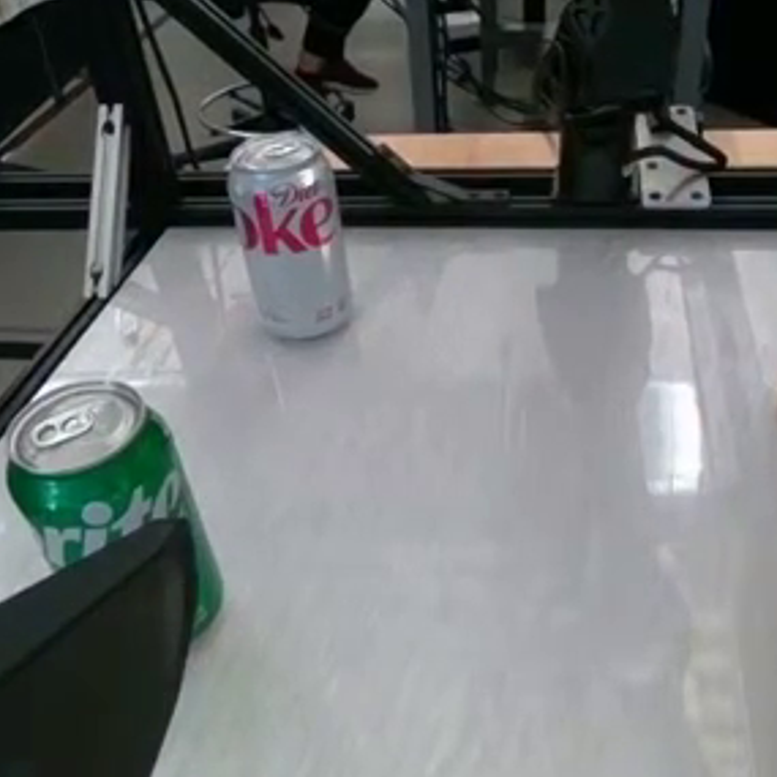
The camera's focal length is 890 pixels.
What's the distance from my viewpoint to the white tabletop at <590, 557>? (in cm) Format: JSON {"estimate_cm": 44.2}
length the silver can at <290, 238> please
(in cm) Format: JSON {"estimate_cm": 13.1}
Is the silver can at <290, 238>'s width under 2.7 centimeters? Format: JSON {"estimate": false}
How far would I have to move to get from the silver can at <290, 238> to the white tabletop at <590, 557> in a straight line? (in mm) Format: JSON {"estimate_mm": 271}
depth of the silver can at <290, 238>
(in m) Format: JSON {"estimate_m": 0.554}
